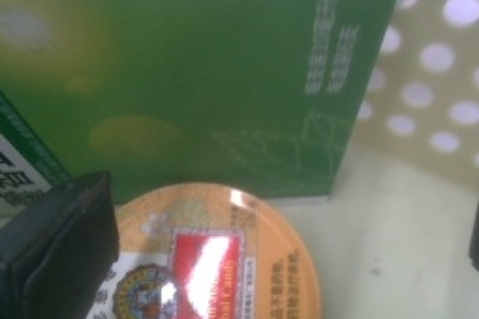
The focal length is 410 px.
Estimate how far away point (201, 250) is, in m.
0.114
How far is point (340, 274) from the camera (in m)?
0.135
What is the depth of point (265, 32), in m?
0.078
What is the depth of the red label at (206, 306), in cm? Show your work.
Real size: about 1.5 cm
Edges: (177, 303), (235, 309)
Apparent size = sqrt((235 - 177)^2 + (309 - 303)^2) = 58 px
Distance = focal length * real size / apparent size = 410 * 1.5 / 58 = 10.6 cm
